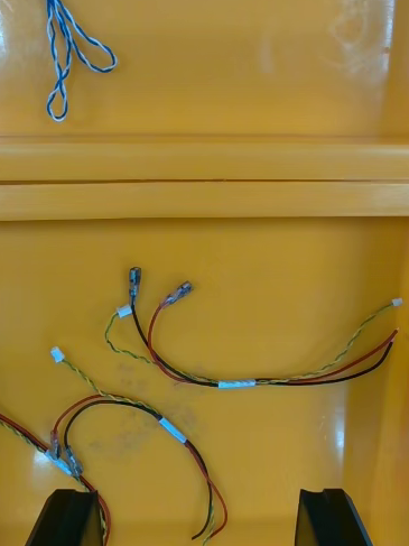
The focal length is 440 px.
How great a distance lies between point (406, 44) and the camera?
0.237 m

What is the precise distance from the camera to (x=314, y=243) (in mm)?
264

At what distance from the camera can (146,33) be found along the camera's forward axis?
22.8cm

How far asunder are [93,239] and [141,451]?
0.148 metres

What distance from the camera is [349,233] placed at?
0.264 metres

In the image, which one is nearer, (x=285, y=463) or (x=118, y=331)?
(x=118, y=331)

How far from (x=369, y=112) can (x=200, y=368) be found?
0.588 feet

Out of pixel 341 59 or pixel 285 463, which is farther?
pixel 285 463

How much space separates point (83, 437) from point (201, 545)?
0.409ft

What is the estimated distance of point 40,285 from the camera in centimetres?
26.3

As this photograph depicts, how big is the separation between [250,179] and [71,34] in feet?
0.409

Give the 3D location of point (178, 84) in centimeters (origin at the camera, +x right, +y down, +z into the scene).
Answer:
(-1.4, -9.9, 23.6)

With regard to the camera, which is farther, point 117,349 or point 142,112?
point 117,349

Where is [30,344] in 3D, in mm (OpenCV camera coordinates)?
(-108, 45, 272)

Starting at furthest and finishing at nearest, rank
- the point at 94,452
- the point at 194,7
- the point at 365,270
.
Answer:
1. the point at 94,452
2. the point at 365,270
3. the point at 194,7

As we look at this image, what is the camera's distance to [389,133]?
0.817 feet

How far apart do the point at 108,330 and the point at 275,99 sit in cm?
16.4

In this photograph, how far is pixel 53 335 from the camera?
27.1 centimetres

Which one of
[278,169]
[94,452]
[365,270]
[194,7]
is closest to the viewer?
[278,169]

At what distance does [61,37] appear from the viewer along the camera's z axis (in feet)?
0.742

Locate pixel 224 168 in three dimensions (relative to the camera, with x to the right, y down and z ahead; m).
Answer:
(0.008, -0.044, 0.188)

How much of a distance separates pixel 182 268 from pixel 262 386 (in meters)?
0.095

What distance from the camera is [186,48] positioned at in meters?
0.232
